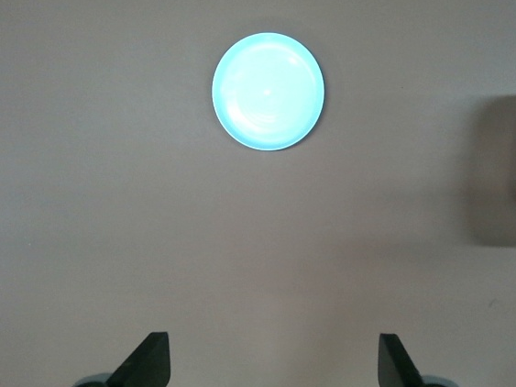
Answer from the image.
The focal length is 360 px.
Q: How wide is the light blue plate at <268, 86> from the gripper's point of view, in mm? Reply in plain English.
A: The physical width of the light blue plate at <268, 86> comes out to 185mm.
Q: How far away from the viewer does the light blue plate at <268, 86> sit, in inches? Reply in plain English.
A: Seen from the camera, the light blue plate at <268, 86> lies at a depth of 23.2in.
